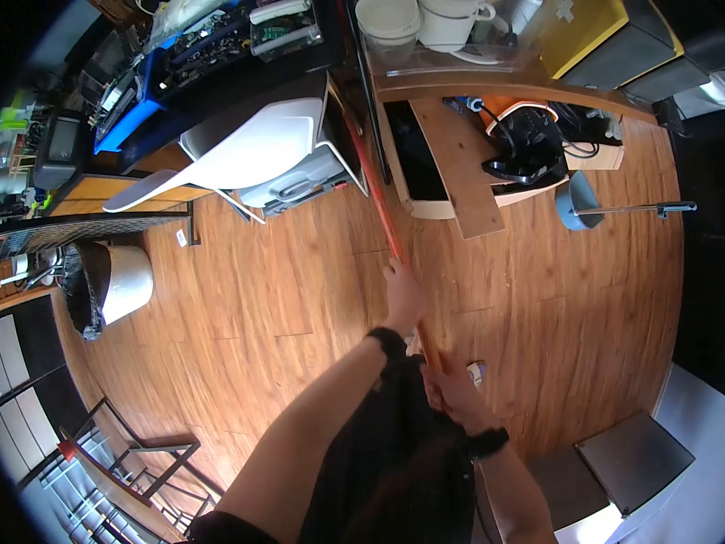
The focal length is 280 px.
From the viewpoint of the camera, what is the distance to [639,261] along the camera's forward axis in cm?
90.8

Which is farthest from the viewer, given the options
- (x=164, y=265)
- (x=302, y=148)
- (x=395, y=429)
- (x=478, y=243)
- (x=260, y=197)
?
(x=164, y=265)

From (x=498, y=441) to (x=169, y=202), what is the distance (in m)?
1.34

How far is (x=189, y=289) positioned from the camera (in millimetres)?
1226

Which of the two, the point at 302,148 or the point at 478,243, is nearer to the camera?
the point at 302,148

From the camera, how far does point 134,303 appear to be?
122.6 cm

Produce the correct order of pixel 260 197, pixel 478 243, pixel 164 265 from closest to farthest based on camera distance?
pixel 260 197 < pixel 478 243 < pixel 164 265

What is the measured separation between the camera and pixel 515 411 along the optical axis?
1073mm

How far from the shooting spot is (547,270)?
1.01 meters

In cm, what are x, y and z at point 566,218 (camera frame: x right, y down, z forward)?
(86.3, -24.3, 94.3)

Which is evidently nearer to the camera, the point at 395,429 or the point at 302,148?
the point at 395,429

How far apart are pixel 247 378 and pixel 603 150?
1.88 m

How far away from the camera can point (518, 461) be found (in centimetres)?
26.5

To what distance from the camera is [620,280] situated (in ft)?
3.13

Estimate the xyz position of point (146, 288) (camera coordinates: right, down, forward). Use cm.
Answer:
(-124.2, 7.3, 123.7)

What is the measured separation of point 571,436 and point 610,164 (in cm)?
142.5

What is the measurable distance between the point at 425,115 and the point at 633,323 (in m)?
1.50

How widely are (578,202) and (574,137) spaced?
13.34 inches

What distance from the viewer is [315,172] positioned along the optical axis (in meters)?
0.84

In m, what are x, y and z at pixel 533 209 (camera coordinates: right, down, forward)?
(0.699, -0.267, 0.972)

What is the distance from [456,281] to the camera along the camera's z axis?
1.06 meters

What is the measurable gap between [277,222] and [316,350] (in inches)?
22.78

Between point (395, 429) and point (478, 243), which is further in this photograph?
point (478, 243)
